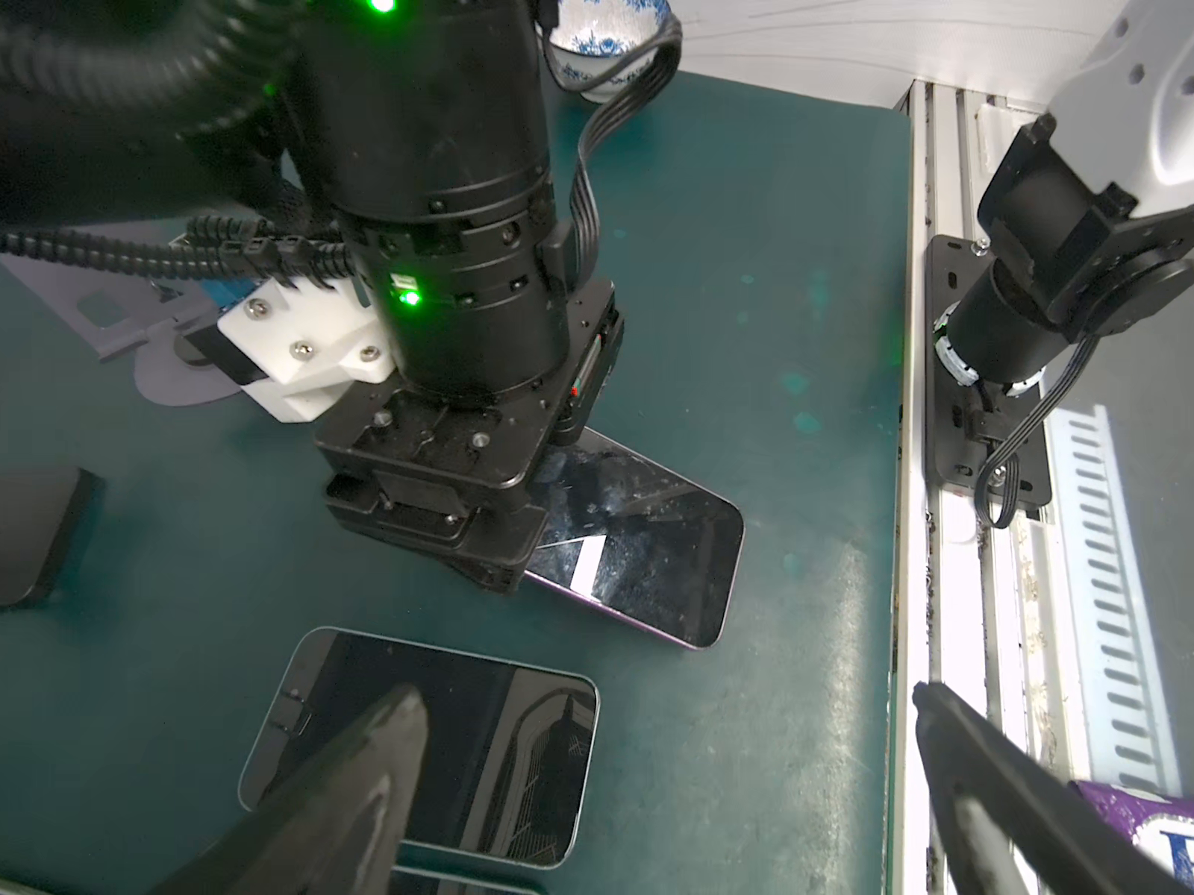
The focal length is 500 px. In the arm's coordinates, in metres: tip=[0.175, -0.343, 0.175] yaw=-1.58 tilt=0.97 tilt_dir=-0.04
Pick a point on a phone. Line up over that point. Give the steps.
Phone: pixel (639, 545)
Going straight down, the gripper lands at: (648, 726)
Gap right in the picture ~ -0.006 m
Gap up in the picture ~ 0.069 m
Picture right, in the arm's axes = (cos(yaw), sin(yaw)) = (cos(-1.58), sin(-1.58)) = (-0.009, -1.000)
Picture up, in the arm's axes = (-sin(yaw), cos(yaw)) = (1.000, -0.009)
Move = gap right * picture right + gap up * picture up = -0.006 * (-0.009, -1.000) + 0.069 * (1.000, -0.009) = (0.069, 0.005) m
Target = tip + move = (0.175, -0.343) + (0.069, 0.005) = (0.244, -0.338) m
Length of the move = sqrt(0.069**2 + 0.005**2) = 0.069 m
Lined up before moving (within 0.02 m)? 0.069 >= 0.02, so no
